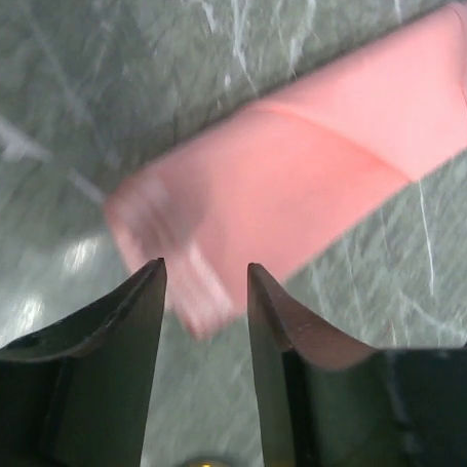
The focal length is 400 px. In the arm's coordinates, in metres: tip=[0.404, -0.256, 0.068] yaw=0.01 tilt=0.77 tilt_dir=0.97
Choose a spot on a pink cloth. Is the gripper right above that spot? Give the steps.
Pink cloth: pixel (276, 180)
Where the gripper would land: (185, 255)
Offset right in the image ~ 0.047 m
Offset up in the image ~ 0.027 m
Image right, in the arm's axes = (cos(yaw), sin(yaw)) = (cos(0.01), sin(0.01)) = (1.000, 0.010)
Image up, in the arm's axes = (-sin(yaw), cos(yaw)) = (-0.010, 1.000)
Move = offset right * image right + offset up * image up = 0.047 * (1.000, 0.010) + 0.027 * (-0.010, 1.000) = (0.047, 0.027) m
New position = tip + move = (0.404, -0.256) + (0.047, 0.027) = (0.451, -0.229) m
Length of the move = sqrt(0.047**2 + 0.027**2) = 0.054 m
Lined up (within 0.02 m)? 0.054 >= 0.02, so no
